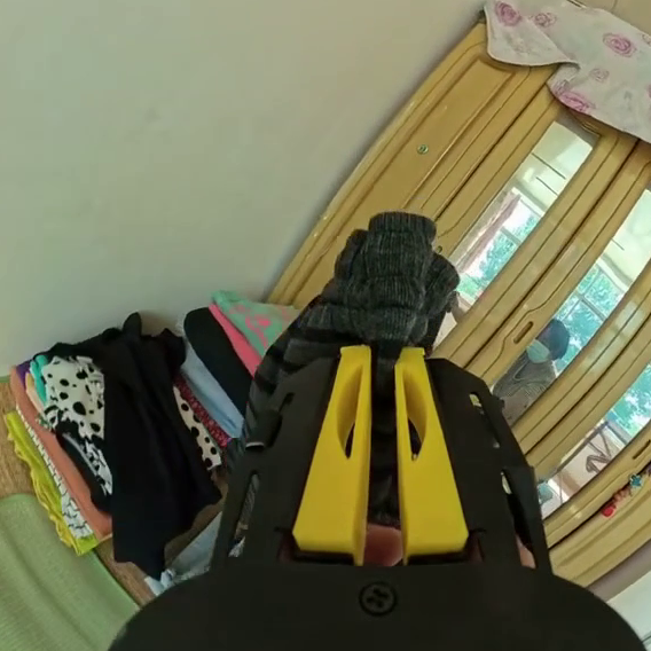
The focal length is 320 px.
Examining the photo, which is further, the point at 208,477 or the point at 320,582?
the point at 208,477

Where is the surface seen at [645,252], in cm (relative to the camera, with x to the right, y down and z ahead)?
(142.1, -38.5, 96.3)

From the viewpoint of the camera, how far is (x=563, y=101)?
936mm

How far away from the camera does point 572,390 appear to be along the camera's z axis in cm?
117.1

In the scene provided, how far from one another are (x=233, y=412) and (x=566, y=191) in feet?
5.105

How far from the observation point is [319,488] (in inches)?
2.77

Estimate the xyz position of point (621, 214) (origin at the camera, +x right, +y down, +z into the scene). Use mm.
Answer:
(1257, -534, 969)

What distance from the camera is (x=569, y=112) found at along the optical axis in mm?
968

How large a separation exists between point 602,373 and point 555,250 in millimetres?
621

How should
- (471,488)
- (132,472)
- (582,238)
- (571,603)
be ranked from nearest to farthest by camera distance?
1. (571,603)
2. (471,488)
3. (132,472)
4. (582,238)

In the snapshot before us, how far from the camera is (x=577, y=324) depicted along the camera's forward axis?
3.767ft

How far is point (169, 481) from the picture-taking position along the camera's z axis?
78.4cm

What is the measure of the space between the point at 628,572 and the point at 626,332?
161.7cm

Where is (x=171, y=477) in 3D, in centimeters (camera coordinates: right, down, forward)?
(-44.8, 40.7, 79.1)

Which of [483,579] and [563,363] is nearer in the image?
[483,579]

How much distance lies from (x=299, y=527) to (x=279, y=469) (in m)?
0.017

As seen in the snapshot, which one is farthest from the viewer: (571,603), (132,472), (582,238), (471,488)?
(582,238)

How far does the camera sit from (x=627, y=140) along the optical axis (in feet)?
2.857

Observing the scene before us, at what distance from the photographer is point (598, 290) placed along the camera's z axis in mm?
1088

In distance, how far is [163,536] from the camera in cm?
74.6

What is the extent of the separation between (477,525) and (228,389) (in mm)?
937

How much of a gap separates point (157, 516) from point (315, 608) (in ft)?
3.211

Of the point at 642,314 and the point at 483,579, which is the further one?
the point at 642,314
